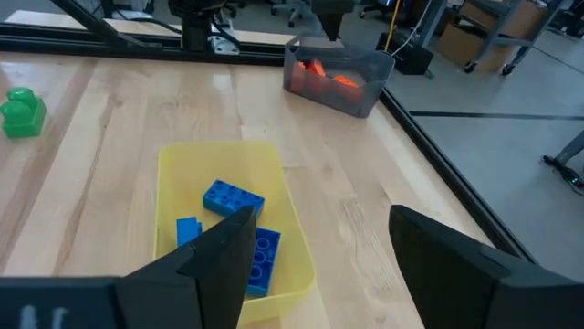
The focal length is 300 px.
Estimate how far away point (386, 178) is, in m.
0.44
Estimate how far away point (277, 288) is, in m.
0.29
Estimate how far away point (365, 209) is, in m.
0.39
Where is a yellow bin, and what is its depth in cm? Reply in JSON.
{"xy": [242, 163], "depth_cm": 35.4}
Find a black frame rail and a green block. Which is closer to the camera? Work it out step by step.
Black frame rail: at (94, 42), depth ≈ 53.0 cm
Green block: at (23, 111), depth ≈ 35.7 cm
Depths: 35.7 < 53.0
Closer to the camera: green block
